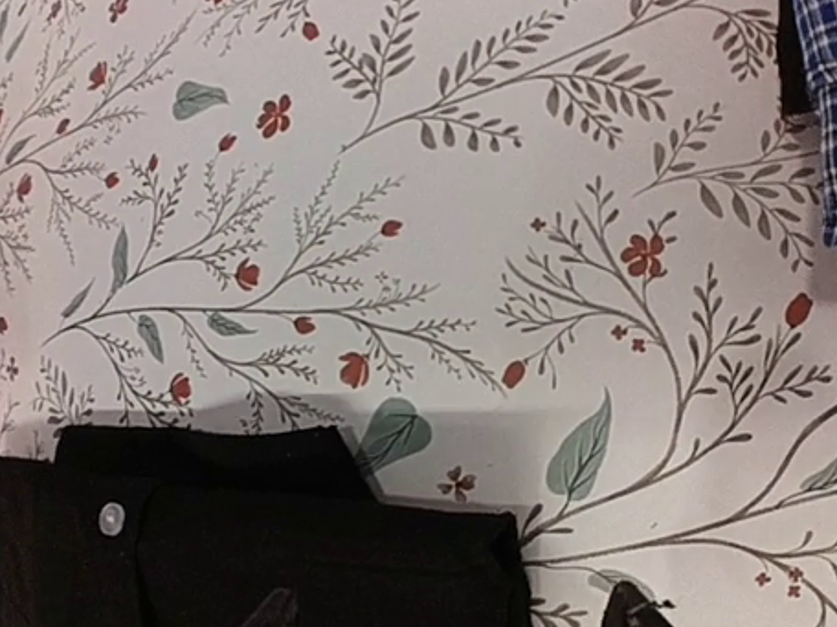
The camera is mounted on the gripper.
**Swiping the pale button at (112, 517) away from the gripper: left or right, from the camera's view?
a: left
b: right**
a

**If a crop mistakenly cut the pale button at (112, 517) out of the photo, which half was kept, left or right?
a: left
b: right**
b

